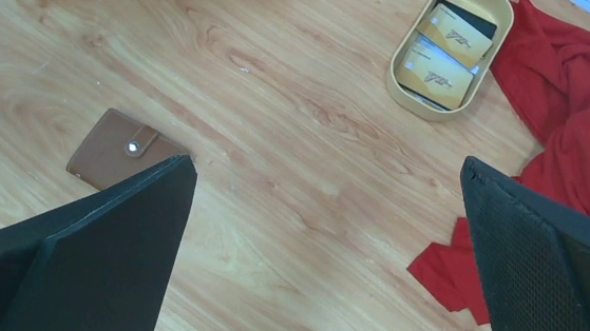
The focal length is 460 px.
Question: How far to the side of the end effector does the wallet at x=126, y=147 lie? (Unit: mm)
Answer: left by 224mm

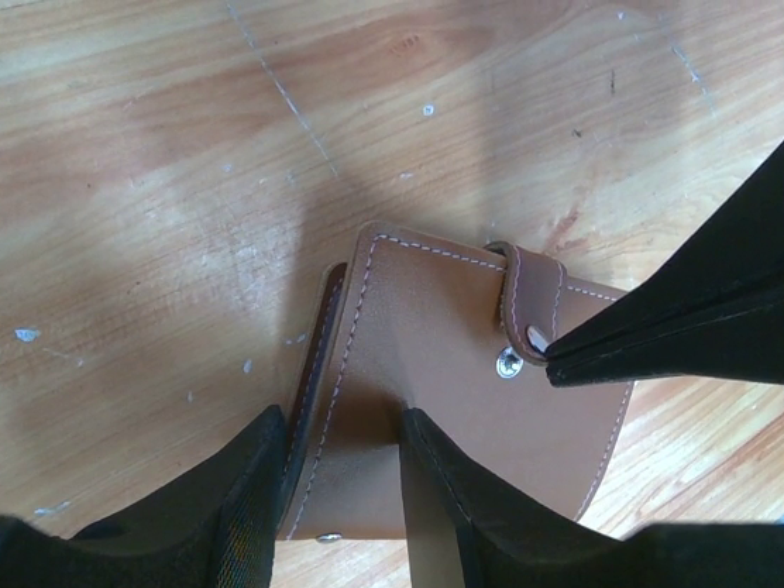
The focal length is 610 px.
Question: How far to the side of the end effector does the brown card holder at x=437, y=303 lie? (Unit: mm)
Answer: right by 23mm

